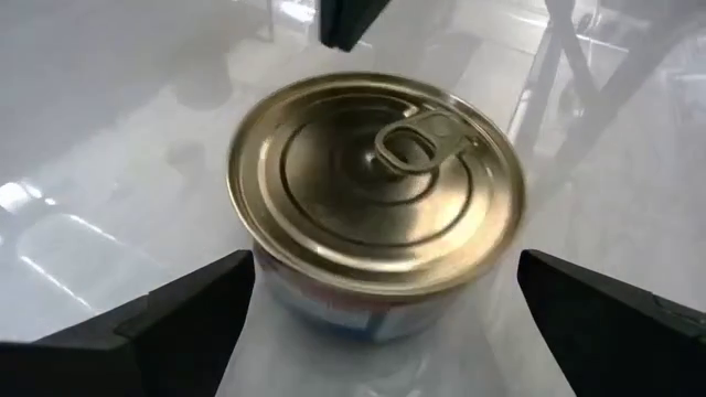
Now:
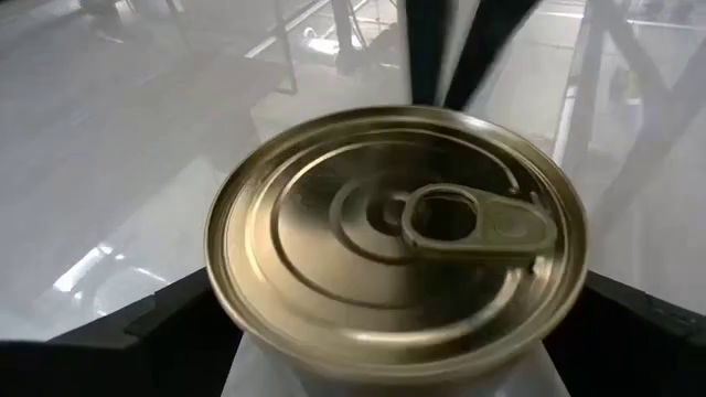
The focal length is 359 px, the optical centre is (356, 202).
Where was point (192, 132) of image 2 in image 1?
[196, 32]
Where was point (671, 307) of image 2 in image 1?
on the gripper
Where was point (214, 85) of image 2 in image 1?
out of view
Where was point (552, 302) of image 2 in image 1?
on the gripper
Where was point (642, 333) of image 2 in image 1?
on the gripper
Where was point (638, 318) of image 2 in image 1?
on the gripper
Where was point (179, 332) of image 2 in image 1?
on the gripper
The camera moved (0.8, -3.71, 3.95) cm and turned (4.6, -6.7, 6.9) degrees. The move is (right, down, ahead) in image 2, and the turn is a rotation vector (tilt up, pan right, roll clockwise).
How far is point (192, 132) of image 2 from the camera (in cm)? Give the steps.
Same point in image 1: (196, 32)
Lens distortion: small
Without the rotation = (196, 32) rotated by (-4.6, 6.7, -6.9) degrees = (232, 89)
Parallax in y = 89 - 132 = -43 px
Pixels from centre = 89 - 202 = -113 px
Depth = (focal length * move down - pixels from centre * move ahead) / parallax = (359 * (-3.71) - (-113) * 3.95) / (-43) = (-1331.89 - (-446.35)) / (-43) = -885.54 / (-43) = 20.6 cm
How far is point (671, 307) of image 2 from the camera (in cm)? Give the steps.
Same point in image 1: it moves with the camera, so can't triangulate
Estimated depth ≈ 6.9 cm
